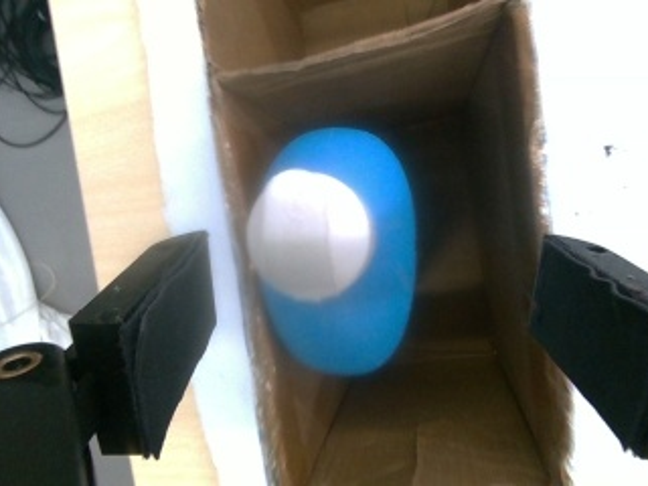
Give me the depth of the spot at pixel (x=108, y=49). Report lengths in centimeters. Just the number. 35.5
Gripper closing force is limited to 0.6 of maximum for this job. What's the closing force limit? 0.6 of maximum
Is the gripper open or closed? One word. Open
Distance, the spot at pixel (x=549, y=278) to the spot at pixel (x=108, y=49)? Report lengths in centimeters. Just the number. 38.0
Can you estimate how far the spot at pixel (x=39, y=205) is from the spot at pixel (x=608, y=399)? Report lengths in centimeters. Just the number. 134.2
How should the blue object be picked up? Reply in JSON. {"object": "blue rounded object", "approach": "from above", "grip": "gentle, on opposite sides", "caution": "avoid hitting the cardboard walls"}
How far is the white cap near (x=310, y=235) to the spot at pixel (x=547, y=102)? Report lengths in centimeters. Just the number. 23.8
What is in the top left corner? Dark, tangled cables
